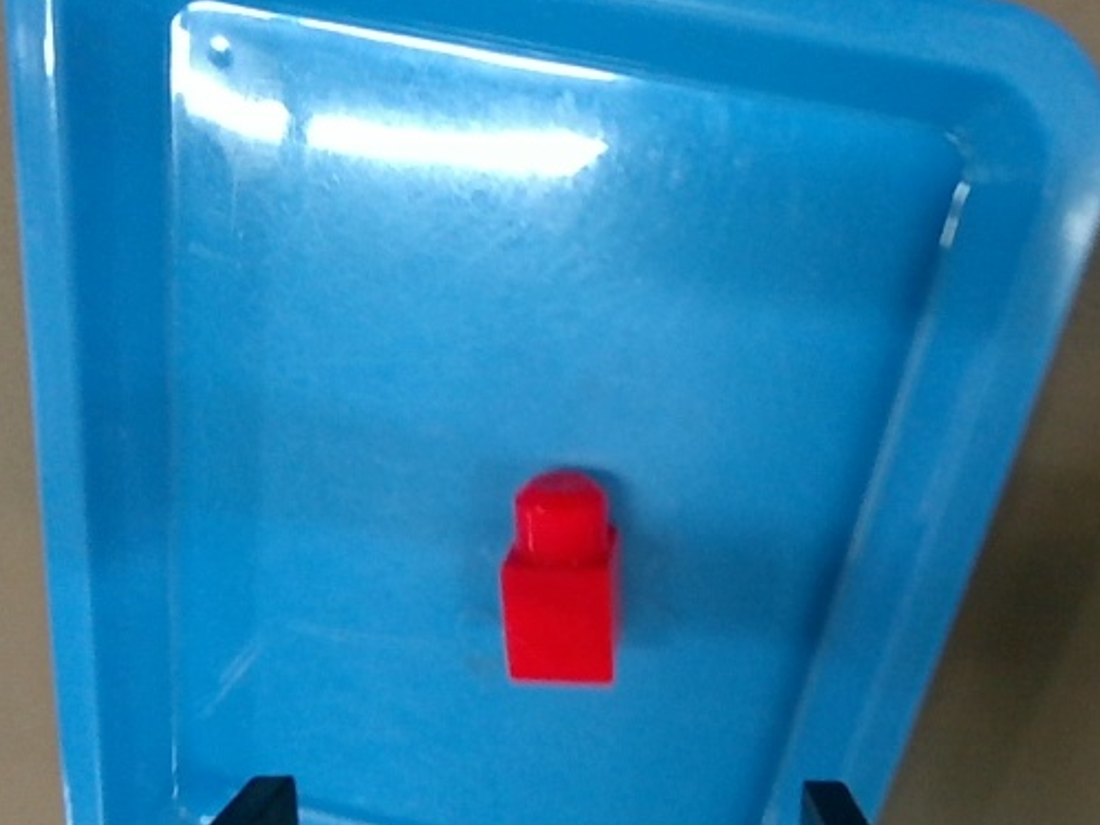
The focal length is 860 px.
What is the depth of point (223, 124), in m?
0.23
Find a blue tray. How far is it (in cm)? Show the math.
Pixel: (397, 243)
Edges: (42, 497), (995, 497)
Size in the image = 995 - 42 = 953 px
Real size: about 26.9 cm
Distance from the camera = focal length * real size / size in the image = 860 * 26.9 / 953 = 24.3 cm
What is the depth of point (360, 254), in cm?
24.2
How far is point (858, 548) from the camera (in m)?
0.25
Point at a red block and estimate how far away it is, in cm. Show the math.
Pixel: (563, 563)
Edges: (558, 470), (558, 682)
Size in the image = 682 - 470 = 212 px
Real size: about 6.2 cm
Distance from the camera = focal length * real size / size in the image = 860 * 6.2 / 212 = 25.2 cm
